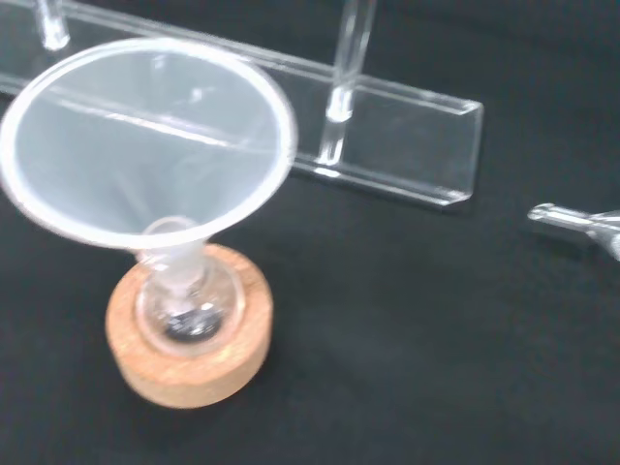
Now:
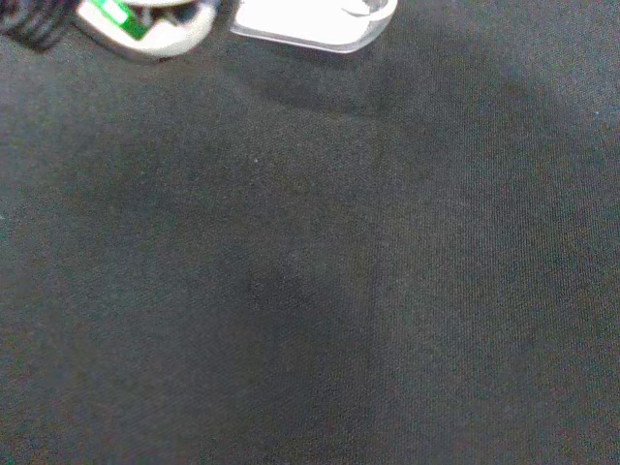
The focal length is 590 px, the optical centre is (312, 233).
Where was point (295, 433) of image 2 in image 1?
out of view
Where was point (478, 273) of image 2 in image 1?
out of view
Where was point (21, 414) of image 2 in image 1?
[590, 418]
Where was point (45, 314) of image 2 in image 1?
[584, 377]
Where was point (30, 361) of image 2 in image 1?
[586, 397]
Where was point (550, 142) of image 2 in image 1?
out of view
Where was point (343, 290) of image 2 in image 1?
out of view
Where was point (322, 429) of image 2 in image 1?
out of view
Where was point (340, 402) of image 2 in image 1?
out of view
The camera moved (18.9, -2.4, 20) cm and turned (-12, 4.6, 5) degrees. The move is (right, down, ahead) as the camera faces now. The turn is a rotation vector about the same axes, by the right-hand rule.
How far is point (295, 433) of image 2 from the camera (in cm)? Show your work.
Same point in image 1: out of view, so can't triangulate
Depth ≈ 13.9 cm
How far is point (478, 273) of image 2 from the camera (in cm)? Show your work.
Same point in image 1: out of view, so can't triangulate
Depth ≈ 16.1 cm
